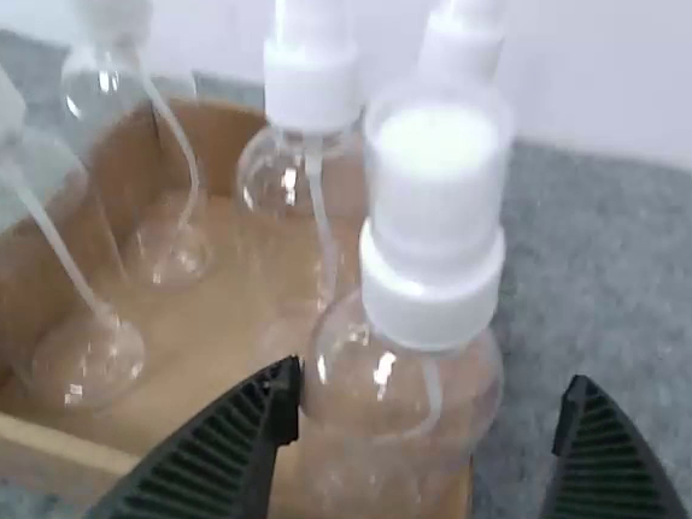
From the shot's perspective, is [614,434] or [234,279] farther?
[234,279]

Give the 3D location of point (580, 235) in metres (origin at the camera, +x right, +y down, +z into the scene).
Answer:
(0.115, -0.012, 0.264)

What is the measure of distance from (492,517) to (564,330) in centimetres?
8.6

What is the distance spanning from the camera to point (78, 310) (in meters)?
0.211

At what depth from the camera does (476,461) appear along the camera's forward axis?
0.186 meters

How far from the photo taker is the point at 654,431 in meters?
0.197

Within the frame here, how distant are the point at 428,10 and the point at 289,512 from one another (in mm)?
272

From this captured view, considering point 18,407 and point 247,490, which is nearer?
point 247,490

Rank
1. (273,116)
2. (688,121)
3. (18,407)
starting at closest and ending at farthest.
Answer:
(273,116) < (18,407) < (688,121)

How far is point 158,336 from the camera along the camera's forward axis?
214mm

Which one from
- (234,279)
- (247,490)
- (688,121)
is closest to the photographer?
(247,490)

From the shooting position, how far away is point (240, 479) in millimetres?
91

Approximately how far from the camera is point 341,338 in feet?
0.359

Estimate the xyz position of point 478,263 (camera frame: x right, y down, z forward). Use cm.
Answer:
(2.0, 0.1, 8.2)

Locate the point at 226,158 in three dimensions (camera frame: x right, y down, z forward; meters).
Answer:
(-0.055, -0.047, 0.251)

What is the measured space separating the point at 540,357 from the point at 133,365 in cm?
15.8

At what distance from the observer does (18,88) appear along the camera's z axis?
0.337 m

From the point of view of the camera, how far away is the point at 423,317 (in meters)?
0.087

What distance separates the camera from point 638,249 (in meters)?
0.260

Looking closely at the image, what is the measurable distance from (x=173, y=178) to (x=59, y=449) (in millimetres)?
153

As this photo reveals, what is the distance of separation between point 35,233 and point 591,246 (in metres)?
0.230

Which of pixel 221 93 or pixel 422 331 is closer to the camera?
pixel 422 331

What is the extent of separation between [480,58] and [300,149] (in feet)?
0.204
